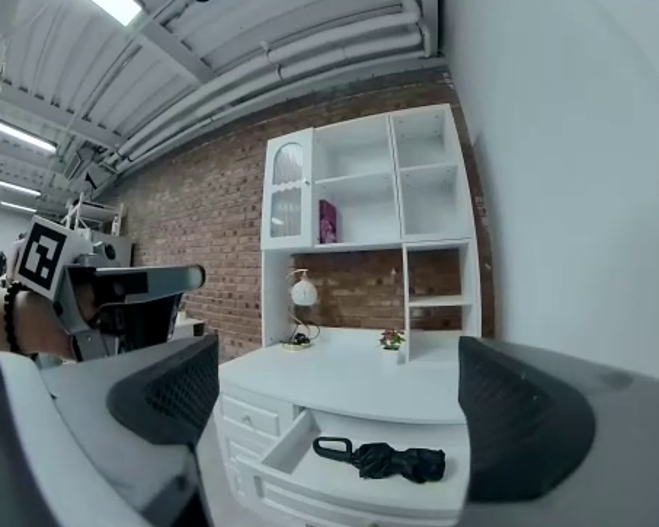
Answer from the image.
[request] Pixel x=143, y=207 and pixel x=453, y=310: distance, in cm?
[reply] About 342.8cm.
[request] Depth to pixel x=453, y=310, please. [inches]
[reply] About 43.9in.
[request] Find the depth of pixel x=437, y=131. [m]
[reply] About 1.012m.
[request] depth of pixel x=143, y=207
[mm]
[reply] About 2294mm.
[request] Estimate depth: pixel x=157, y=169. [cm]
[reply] About 223.4cm.
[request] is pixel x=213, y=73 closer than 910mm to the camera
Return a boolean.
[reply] False
